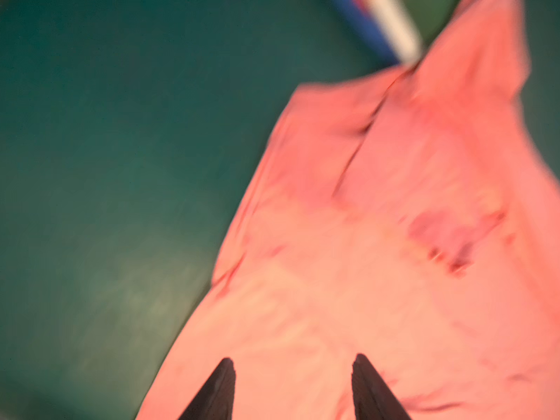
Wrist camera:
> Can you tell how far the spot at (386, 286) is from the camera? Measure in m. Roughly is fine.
approximately 0.25 meters
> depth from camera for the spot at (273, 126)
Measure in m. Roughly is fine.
approximately 0.23 meters
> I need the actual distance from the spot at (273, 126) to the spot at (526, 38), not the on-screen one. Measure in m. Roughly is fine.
approximately 0.33 meters
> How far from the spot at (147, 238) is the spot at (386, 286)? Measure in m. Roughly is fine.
approximately 0.24 meters
